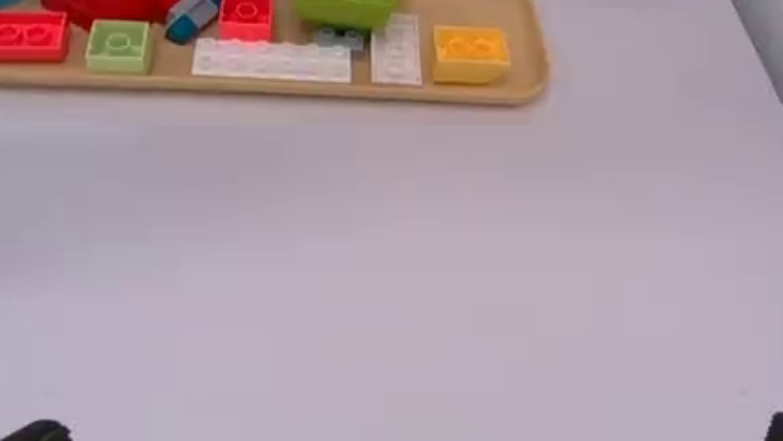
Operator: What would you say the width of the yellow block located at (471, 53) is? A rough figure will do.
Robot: A grasp on the yellow block located at (471, 53) requires a jaw opening of about 0.05 m.
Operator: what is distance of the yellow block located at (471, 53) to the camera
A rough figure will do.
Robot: Along the camera's viewing axis, the yellow block located at (471, 53) is 0.46 m out.
